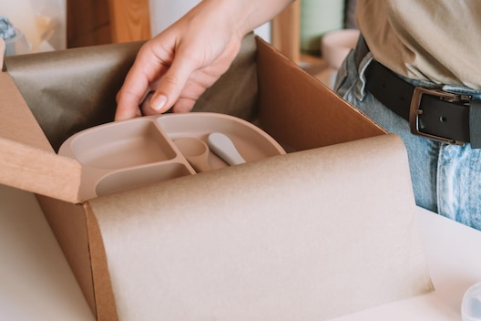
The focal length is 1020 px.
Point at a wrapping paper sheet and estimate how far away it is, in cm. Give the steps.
Location: (261, 250)
Endpoints: (114, 288), (414, 206)
Apparent size = sqrt((414 - 114)^2 + (288 - 206)^2) = 311 px
Physical size ≈ 26.9 cm
Depth = focal length * physical size / apparent size = 1020 * 26.9 / 311 = 88.2 cm
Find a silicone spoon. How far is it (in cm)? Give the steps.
Location: (224, 149)
Endpoints: (209, 134), (241, 163)
Apparent size = sqrt((241 - 209)^2 + (163 - 134)^2) = 43 px
Physical size ≈ 4.6 cm
Depth = focal length * physical size / apparent size = 1020 * 4.6 / 43 = 109.1 cm
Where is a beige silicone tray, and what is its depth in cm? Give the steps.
Location: (158, 149)
Endpoints: (58, 152), (270, 136)
Apparent size = sqrt((270 - 58)^2 + (152 - 136)^2) = 213 px
Physical size ≈ 22.4 cm
Depth = focal length * physical size / apparent size = 1020 * 22.4 / 213 = 107.3 cm
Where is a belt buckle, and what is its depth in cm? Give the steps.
Location: (419, 111)
Endpoints: (422, 88), (437, 140)
Apparent size = sqrt((437 - 422)^2 + (140 - 88)^2) = 54 px
Physical size ≈ 6.0 cm
Depth = focal length * physical size / apparent size = 1020 * 6.0 / 54 = 113.3 cm
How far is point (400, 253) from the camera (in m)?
0.943
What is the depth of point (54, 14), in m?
1.491
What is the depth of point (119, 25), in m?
1.554
